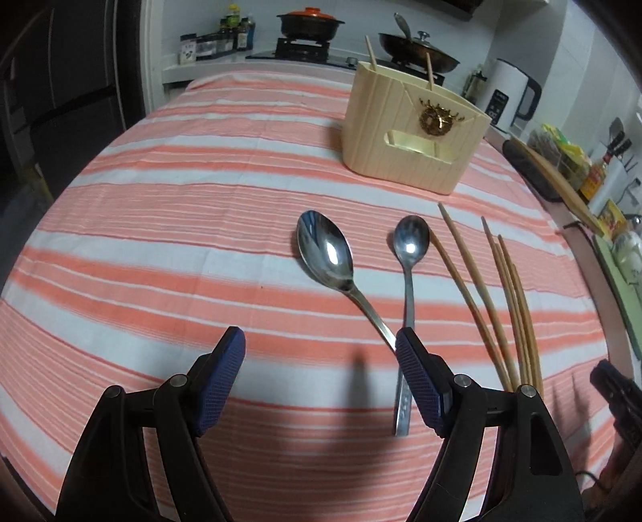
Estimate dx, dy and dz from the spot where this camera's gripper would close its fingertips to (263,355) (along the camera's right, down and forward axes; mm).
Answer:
(-33, 19, 10)

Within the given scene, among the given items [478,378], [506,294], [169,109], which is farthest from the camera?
[169,109]

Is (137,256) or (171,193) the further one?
(171,193)

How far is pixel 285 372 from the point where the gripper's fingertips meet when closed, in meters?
0.035

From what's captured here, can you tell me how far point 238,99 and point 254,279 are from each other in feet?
1.390

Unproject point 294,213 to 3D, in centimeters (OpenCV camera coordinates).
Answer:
(-2.2, -4.7, 21.8)

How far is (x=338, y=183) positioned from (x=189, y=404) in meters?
0.241

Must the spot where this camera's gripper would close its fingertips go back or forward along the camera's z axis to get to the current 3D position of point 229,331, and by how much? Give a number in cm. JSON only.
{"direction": "back", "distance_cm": 2.6}

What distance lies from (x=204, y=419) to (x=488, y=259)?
0.940ft

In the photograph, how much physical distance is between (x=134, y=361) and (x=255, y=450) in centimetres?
9.4

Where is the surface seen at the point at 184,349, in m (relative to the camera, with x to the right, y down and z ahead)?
(-0.083, 0.052, 0.132)

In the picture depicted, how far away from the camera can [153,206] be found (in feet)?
0.644

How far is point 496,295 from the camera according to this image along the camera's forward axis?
0.660ft

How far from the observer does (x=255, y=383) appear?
12.9 centimetres

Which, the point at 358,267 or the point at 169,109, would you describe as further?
the point at 169,109

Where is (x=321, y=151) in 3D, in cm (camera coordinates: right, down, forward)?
(0.3, -14.6, 29.4)

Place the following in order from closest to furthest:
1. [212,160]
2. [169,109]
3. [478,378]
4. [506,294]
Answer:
[478,378], [506,294], [212,160], [169,109]

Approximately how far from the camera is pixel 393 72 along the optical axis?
256 millimetres

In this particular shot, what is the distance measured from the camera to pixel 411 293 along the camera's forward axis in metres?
0.184

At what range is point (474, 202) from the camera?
0.296 m

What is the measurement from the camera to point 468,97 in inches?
32.45

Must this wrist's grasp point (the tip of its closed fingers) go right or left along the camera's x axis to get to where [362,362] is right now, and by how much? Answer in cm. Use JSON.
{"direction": "right", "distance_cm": 2.8}

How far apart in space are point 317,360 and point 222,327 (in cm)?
6.3

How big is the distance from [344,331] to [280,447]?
0.084 metres

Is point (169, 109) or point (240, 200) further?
point (169, 109)

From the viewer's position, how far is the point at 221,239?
18.8cm

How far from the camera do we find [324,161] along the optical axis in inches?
11.01
